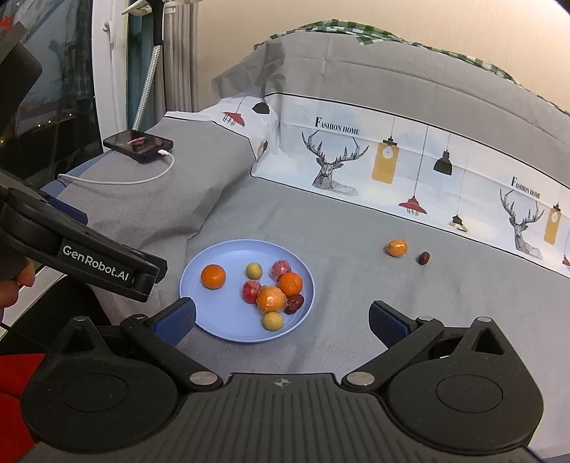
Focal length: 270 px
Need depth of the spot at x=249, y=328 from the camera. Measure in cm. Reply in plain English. 34.4 centimeters from the camera.
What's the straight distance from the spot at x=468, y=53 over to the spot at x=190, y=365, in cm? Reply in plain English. My estimate is 103.9 centimeters.
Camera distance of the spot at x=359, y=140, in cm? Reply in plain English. It's 68.8 centimeters away.
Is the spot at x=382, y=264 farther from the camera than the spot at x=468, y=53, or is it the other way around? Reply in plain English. The spot at x=468, y=53 is further away.
